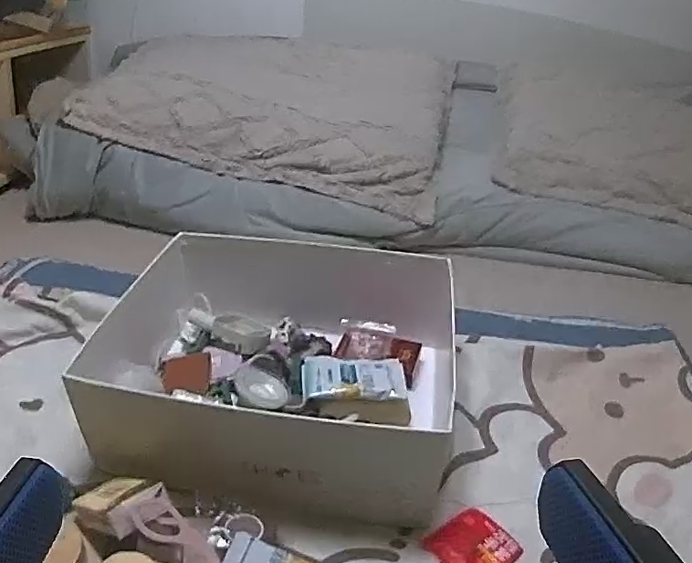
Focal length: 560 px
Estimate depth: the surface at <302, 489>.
422 mm
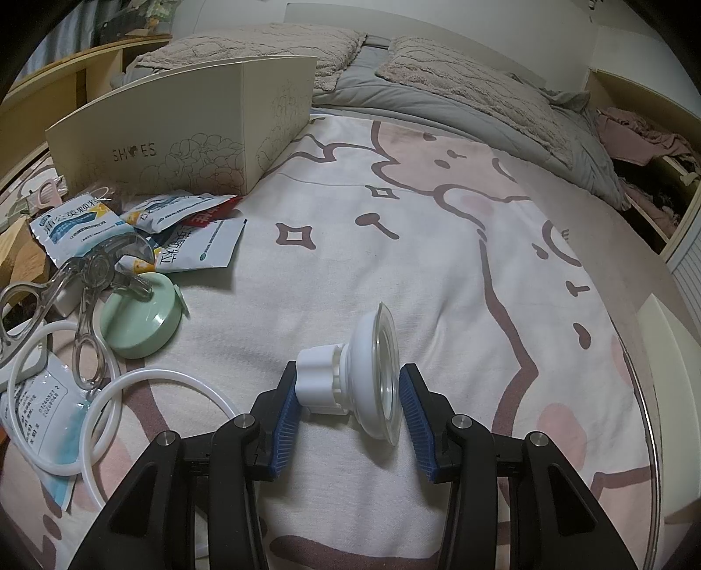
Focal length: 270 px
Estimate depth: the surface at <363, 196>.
225 mm
